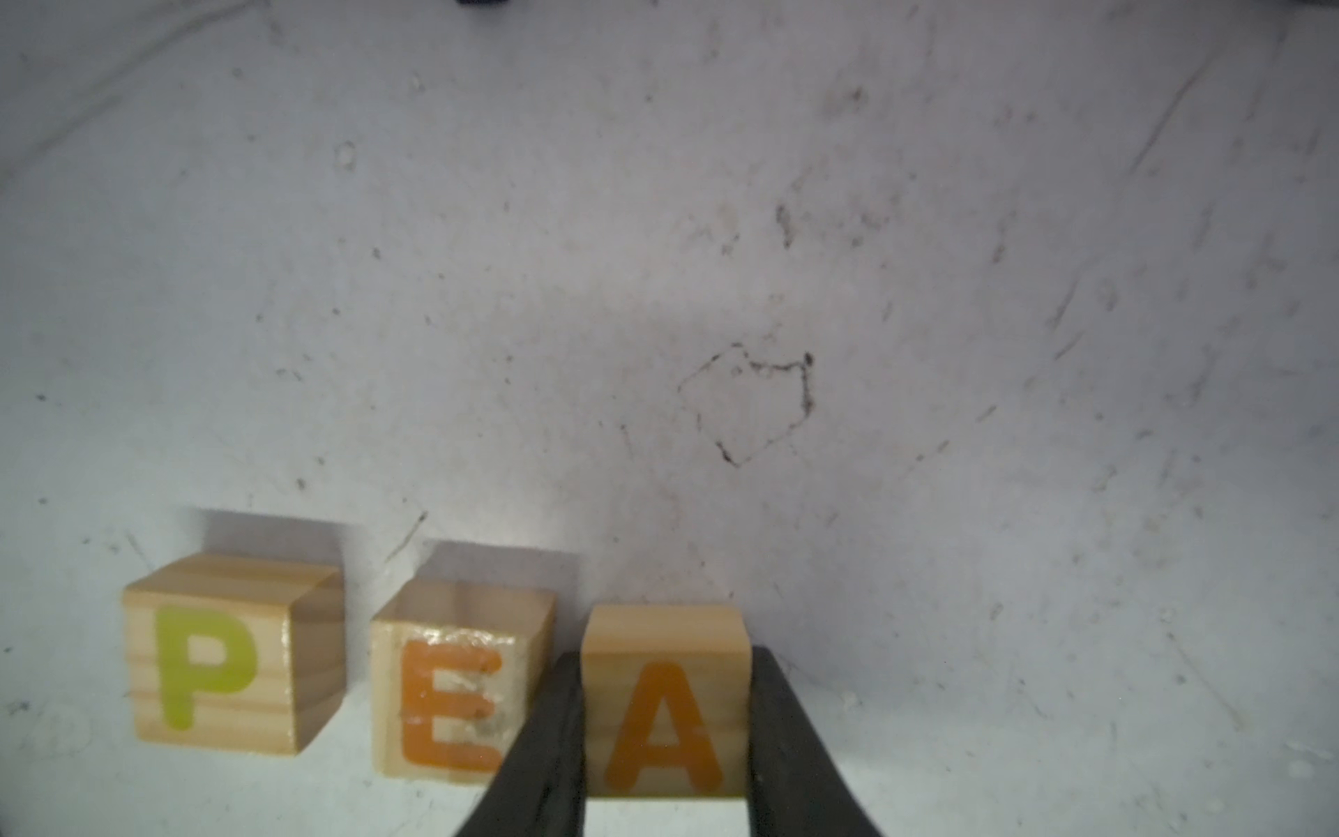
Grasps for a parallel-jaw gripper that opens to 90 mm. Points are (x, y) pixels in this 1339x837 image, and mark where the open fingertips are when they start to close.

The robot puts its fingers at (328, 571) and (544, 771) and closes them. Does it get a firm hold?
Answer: No

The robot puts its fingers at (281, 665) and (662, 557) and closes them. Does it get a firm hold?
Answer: No

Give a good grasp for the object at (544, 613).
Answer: [[384, 816], [589, 495]]

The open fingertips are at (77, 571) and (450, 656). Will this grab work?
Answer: No

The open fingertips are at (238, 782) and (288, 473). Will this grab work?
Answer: Yes

